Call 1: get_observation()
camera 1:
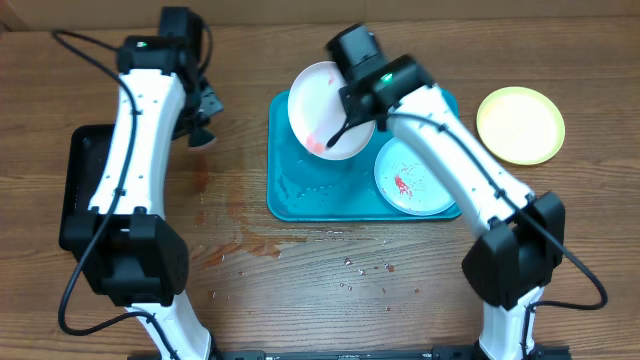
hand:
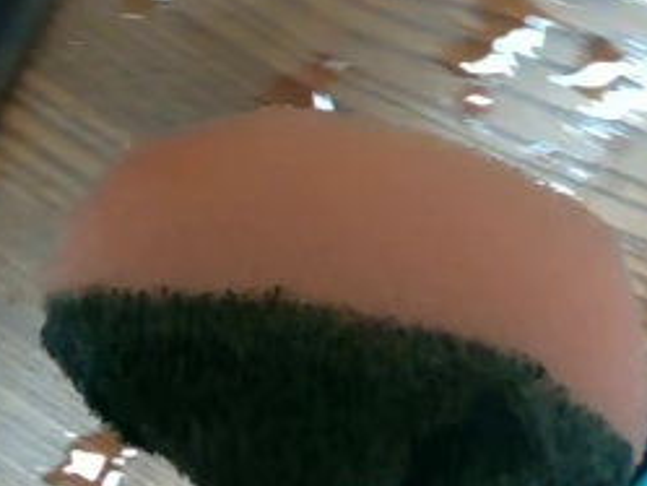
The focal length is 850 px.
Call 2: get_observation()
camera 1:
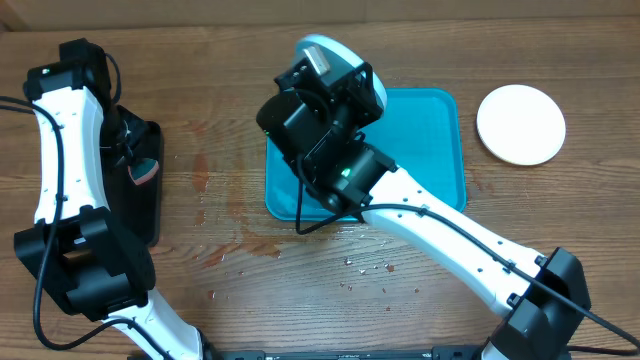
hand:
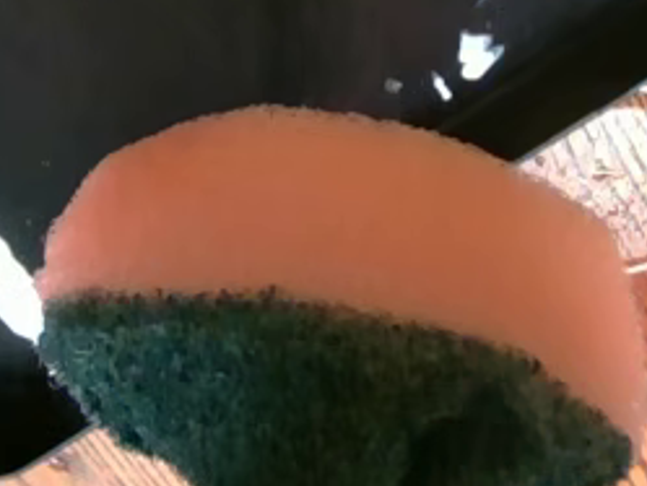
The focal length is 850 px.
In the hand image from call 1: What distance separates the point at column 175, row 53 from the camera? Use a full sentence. Relative to the camera, the point at column 175, row 53 sits at a depth of 0.248 m.
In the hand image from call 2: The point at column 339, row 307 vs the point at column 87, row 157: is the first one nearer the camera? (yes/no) yes
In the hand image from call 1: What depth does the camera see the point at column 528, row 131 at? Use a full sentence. The distance from the camera to the point at column 528, row 131 comes out to 0.249 m.
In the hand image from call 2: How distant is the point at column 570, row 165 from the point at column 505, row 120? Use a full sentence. The estimated distance from the point at column 570, row 165 to the point at column 505, row 120 is 0.028 m.
